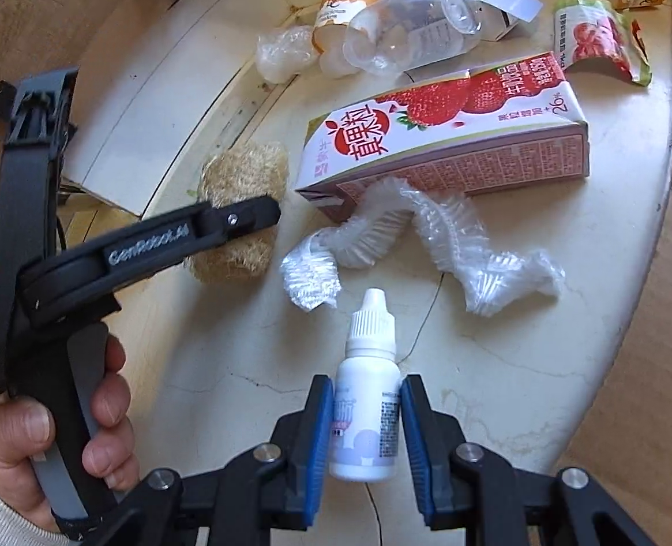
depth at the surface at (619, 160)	11.5 cm
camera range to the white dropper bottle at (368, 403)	10.8 cm
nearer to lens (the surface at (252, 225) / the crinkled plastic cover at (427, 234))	the crinkled plastic cover at (427, 234)
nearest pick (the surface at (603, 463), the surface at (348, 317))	the surface at (603, 463)
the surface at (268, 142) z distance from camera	27.4 cm
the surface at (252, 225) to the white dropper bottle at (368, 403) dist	11.0 cm
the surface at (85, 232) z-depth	62.1 cm
